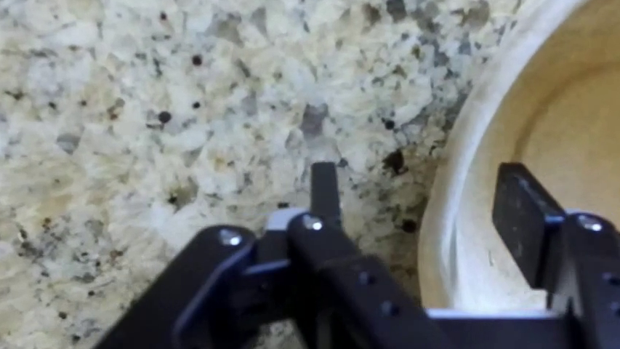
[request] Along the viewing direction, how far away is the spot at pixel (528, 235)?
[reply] I'd say 14.0 cm.
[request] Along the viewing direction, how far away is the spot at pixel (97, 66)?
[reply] I'd say 17.4 cm.
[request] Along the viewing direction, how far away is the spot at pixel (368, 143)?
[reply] I'd say 20.2 cm.
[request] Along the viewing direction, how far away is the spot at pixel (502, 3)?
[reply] I'd say 19.4 cm.
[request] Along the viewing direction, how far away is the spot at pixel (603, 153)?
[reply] I'd say 21.9 cm.
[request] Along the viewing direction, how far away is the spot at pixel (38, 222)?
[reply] I'd say 18.7 cm.
